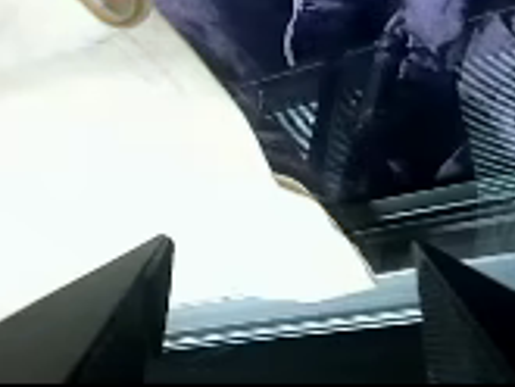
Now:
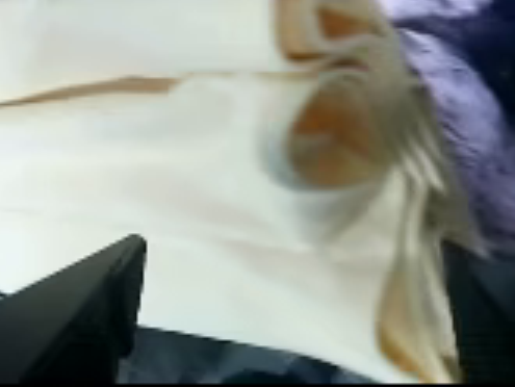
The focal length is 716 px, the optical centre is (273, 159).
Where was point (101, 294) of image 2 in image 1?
on the gripper
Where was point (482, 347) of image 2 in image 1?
on the gripper
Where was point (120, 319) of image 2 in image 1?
on the gripper
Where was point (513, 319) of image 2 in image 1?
on the gripper
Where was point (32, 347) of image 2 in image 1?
on the gripper
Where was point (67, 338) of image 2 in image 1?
on the gripper
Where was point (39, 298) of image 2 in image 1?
on the gripper
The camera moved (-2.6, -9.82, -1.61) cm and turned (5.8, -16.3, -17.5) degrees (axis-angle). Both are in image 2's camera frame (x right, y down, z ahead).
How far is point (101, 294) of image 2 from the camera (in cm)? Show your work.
Match in image 1: it moves with the camera, so can't triangulate
Estimated depth ≈ 12.7 cm
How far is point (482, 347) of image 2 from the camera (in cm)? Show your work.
Match in image 1: it moves with the camera, so can't triangulate
Estimated depth ≈ 14.6 cm
